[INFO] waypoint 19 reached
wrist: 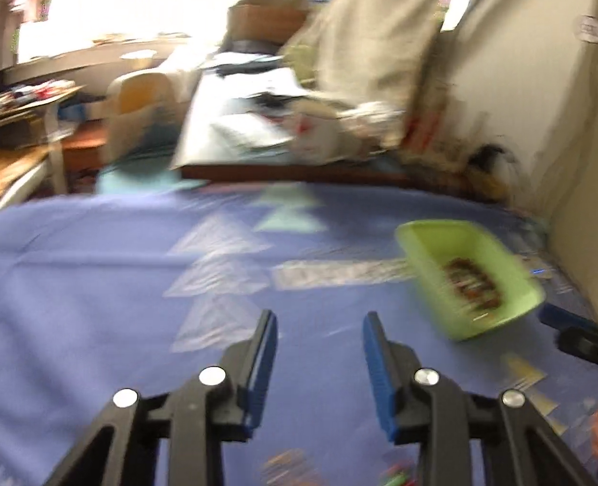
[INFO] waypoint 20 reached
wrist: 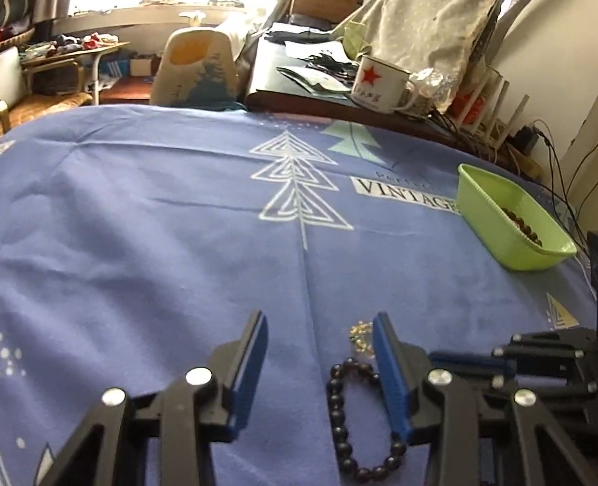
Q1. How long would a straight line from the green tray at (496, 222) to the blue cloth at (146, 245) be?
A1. 34.7 cm.

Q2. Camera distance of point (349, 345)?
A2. 17.8 cm.

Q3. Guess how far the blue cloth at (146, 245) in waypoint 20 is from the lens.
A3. 19.3 cm.

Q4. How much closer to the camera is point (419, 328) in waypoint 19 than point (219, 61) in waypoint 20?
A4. 65.8 cm.

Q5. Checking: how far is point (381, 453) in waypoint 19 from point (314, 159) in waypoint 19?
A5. 40.4 cm.

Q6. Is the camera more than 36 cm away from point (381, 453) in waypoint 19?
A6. Nope.

